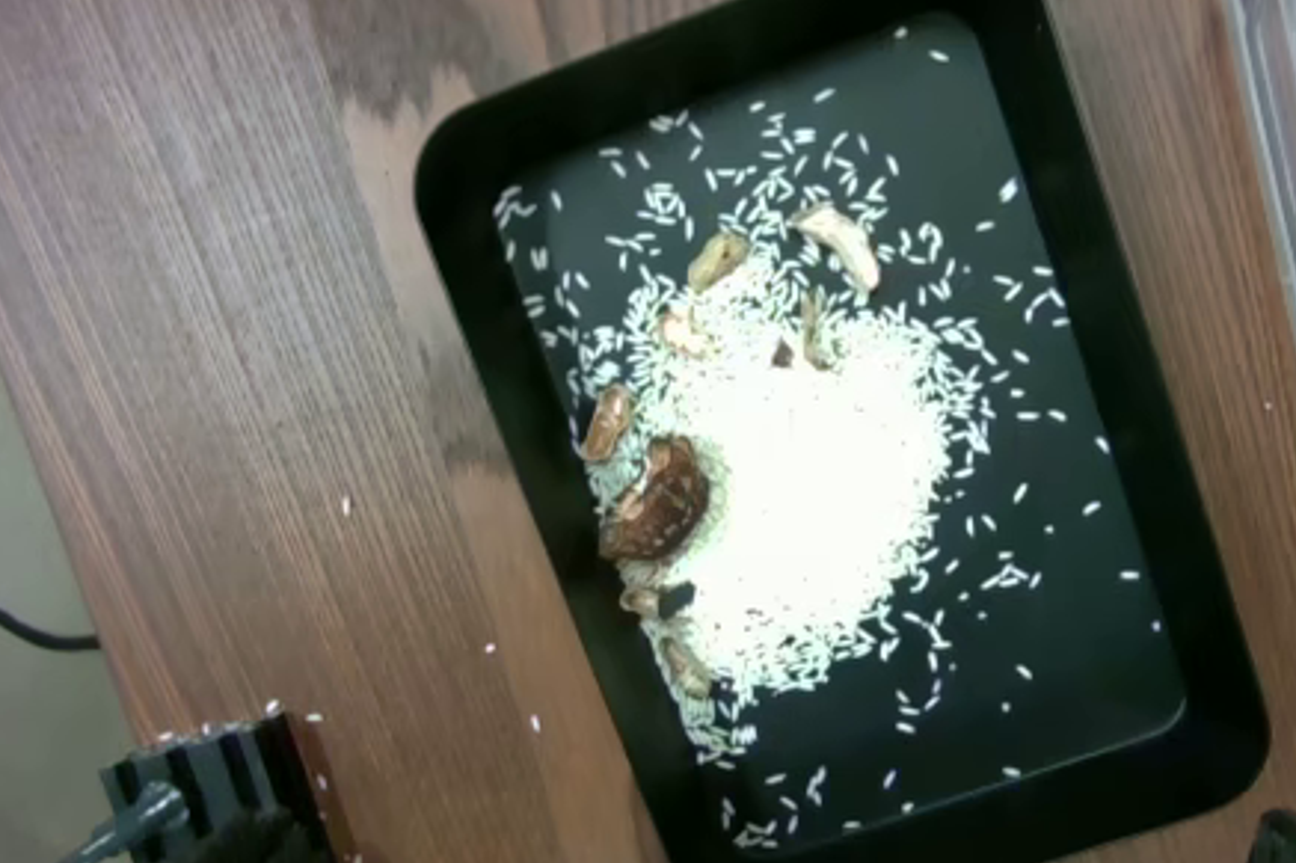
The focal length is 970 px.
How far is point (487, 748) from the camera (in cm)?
33.8
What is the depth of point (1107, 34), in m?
0.30
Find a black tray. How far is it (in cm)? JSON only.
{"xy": [1137, 725], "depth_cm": 32.5}
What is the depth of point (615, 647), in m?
0.32
